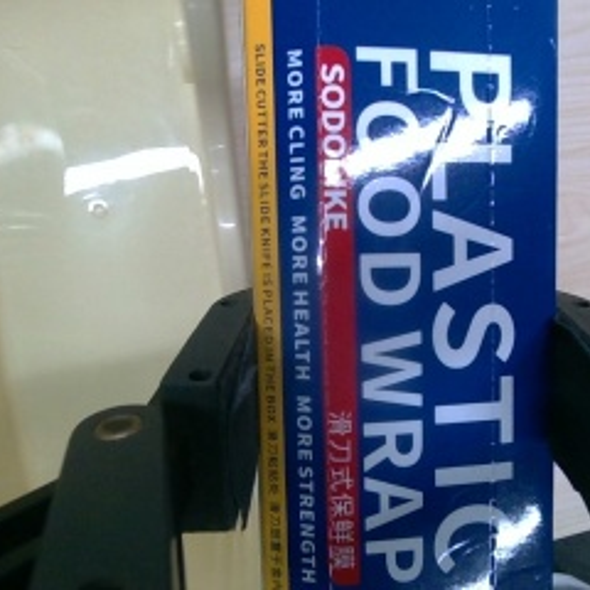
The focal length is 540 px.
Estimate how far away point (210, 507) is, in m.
0.075
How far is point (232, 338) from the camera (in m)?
0.083
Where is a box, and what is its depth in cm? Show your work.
Location: (401, 89)
Opposite edges: (256, 295), (554, 295)
Apparent size = 554 - 256 = 298 px
Actual size ≈ 5.0 cm
Depth = focal length × actual size / apparent size = 540 × 5.0 / 298 = 9.1 cm
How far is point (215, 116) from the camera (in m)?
0.325
